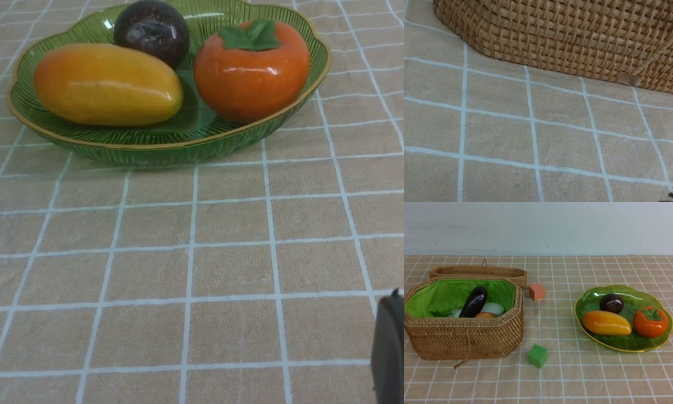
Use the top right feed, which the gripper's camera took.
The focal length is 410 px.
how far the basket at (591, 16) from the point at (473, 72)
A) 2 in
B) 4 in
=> B
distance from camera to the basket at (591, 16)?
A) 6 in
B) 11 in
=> B
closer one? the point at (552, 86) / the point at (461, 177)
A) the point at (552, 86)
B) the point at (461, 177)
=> B
